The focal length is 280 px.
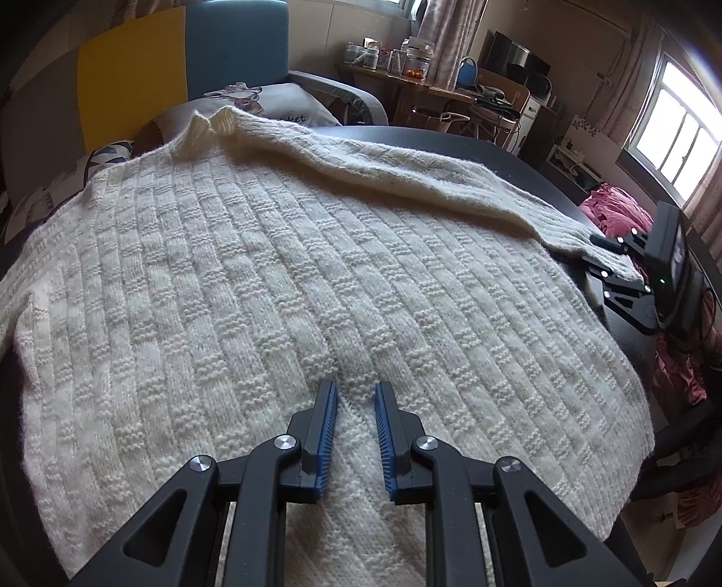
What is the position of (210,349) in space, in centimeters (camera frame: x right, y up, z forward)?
(-7.0, -1.7, 12.0)

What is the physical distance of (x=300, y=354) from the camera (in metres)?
0.128

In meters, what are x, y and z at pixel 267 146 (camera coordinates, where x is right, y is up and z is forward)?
(-0.087, 0.167, 0.230)

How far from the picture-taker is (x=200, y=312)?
13.0 centimetres

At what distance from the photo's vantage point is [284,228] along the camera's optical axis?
0.584 feet

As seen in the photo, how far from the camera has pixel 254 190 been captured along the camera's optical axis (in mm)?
202

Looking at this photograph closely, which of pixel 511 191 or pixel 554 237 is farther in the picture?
pixel 511 191

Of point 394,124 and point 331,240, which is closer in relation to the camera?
point 331,240

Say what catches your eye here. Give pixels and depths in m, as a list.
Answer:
- sweater (280, 289): 0.148 m

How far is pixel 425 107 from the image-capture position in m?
1.038

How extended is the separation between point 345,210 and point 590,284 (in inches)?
10.67

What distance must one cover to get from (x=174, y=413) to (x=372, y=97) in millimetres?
820

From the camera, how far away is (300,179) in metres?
0.220

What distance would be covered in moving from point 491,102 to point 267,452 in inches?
74.80

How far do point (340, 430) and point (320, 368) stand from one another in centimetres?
3.0

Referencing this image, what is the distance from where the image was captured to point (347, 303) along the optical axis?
150 mm

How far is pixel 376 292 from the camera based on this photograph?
0.520ft

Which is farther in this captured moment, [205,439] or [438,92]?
[438,92]
